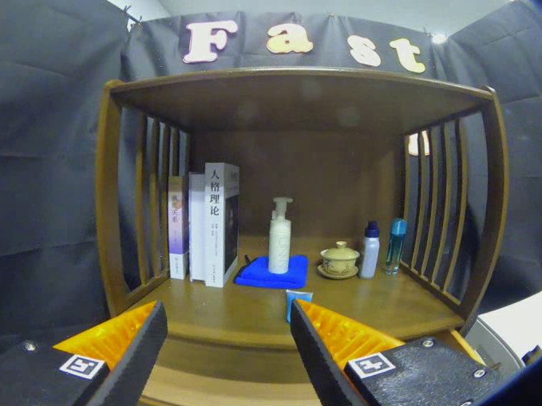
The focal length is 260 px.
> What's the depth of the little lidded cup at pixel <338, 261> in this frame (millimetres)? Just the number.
509
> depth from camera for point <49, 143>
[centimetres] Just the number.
66.6
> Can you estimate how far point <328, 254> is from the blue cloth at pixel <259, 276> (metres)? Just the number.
0.151
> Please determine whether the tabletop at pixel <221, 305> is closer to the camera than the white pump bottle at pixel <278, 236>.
yes
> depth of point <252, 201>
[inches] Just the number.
24.9
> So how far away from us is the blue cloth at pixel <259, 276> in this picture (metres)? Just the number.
0.495
